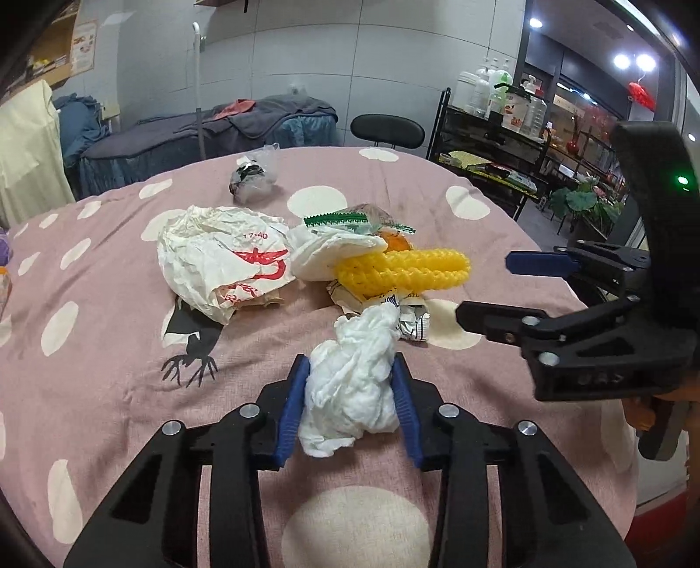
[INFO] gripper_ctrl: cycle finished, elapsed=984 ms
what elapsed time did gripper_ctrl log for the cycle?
The log shows an elapsed time of 984 ms.
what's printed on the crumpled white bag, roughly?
It has red printed markings on it, including a red graphic.
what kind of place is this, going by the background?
indoor room with a bed and shelving
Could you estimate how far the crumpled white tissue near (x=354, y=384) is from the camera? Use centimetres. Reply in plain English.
Seen from the camera, the crumpled white tissue near (x=354, y=384) lies at a depth of 10.5 cm.
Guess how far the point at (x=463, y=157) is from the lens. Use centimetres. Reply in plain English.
The distance from the camera to the point at (x=463, y=157) is 62.3 cm.
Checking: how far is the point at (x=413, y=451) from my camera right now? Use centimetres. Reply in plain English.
The camera is separated from the point at (x=413, y=451) by 6.8 cm.
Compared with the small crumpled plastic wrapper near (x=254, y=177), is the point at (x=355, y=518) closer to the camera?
Yes.
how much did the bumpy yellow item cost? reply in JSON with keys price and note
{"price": null, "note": "can't tell the price from a photo"}
